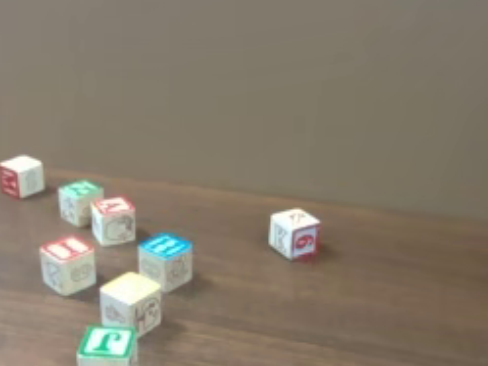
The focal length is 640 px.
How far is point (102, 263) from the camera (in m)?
0.51
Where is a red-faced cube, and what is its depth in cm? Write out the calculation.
Pixel: (292, 226)
Edge pixels: (293, 210), (293, 259)
Span in pixels = 259 - 210 = 49 px
Physical span ~ 4.0 cm
Depth = focal length * physical span / span in pixels = 640 * 4.0 / 49 = 52.2 cm
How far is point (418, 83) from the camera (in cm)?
56.4
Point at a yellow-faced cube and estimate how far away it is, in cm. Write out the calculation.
Pixel: (132, 294)
Edge pixels: (100, 301), (158, 305)
Span in pixels = sqrt((158 - 100)**2 + (305 - 301)**2) = 58 px
Physical span ~ 3.8 cm
Depth = focal length * physical span / span in pixels = 640 * 3.8 / 58 = 41.9 cm
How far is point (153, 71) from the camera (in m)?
0.62
